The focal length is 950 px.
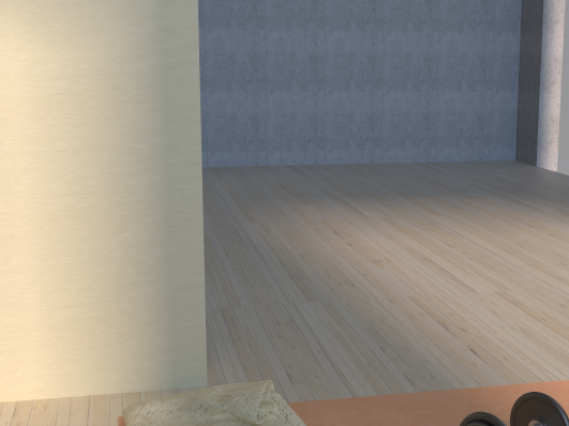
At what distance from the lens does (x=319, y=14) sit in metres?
7.91

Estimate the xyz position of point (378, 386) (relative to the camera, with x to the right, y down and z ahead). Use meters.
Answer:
(0.28, 0.51, 2.75)

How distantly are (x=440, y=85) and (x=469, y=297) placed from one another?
4.71m

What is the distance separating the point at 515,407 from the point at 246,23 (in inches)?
237

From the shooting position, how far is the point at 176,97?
2633 mm

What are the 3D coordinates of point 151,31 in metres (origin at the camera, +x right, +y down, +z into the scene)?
(-0.35, -0.49, 2.59)

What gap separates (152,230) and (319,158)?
551 cm

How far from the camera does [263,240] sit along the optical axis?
16.1 ft

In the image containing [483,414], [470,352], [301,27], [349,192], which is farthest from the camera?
[301,27]

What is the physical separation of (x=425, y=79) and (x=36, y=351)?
5.99m

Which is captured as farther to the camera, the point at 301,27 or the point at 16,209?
the point at 301,27

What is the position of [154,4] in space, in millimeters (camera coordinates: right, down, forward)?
(-343, -555, 2583)

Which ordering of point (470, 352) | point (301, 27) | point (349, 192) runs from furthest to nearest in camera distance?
point (301, 27) → point (349, 192) → point (470, 352)

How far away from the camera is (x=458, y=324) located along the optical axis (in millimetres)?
3364

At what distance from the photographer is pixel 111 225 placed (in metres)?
2.66

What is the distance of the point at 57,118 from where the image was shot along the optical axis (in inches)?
102

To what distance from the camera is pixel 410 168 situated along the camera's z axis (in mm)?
7831

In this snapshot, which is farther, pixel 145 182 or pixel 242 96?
pixel 242 96

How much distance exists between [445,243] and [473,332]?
155cm

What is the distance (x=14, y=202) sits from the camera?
2.61m

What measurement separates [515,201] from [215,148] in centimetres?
282

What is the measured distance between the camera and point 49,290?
266 cm

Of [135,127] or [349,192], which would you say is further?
[349,192]
